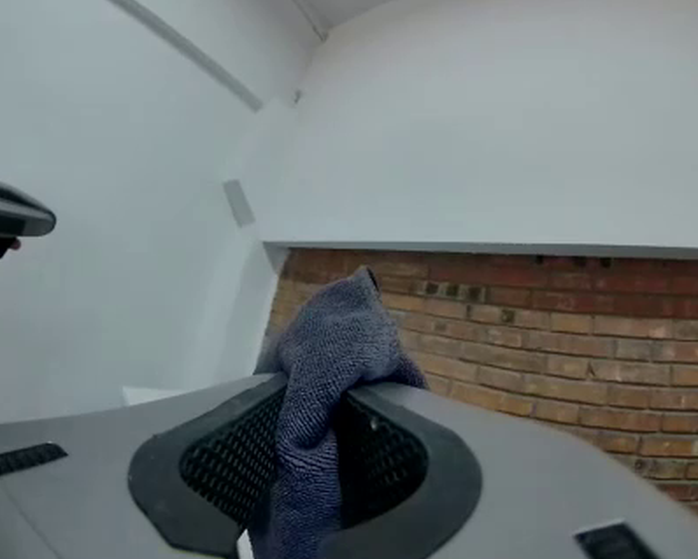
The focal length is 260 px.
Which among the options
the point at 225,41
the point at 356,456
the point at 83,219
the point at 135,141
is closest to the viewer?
the point at 356,456

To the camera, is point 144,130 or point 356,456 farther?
point 144,130

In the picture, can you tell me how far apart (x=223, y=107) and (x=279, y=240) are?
2.416 feet

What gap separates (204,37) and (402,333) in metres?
1.596

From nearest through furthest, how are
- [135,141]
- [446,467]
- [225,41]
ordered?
[446,467] < [135,141] < [225,41]

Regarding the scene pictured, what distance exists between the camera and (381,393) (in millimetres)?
92

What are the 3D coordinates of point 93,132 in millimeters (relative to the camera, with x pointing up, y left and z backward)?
(531, 934, -615)

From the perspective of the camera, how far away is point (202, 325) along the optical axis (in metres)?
1.021

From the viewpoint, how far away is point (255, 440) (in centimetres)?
8.0

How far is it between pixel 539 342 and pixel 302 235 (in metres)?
0.827

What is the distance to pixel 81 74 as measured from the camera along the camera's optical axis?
515 mm

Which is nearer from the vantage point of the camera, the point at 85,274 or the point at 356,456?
the point at 356,456

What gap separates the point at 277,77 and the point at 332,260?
112.7 centimetres

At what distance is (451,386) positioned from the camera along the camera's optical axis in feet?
2.427

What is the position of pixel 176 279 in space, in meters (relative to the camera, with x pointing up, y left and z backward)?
(-0.014, 0.692, -0.934)

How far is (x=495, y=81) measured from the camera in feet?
2.164

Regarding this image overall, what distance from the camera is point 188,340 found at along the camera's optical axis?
97.3 cm

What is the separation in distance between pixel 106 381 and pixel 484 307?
50.81 inches

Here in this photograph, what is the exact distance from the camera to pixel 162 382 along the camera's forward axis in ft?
2.888

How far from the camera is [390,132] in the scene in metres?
0.854

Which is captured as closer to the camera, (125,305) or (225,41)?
(125,305)

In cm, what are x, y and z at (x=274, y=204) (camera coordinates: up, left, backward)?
(33.6, 32.9, -111.7)

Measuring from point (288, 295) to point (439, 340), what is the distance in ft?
2.159
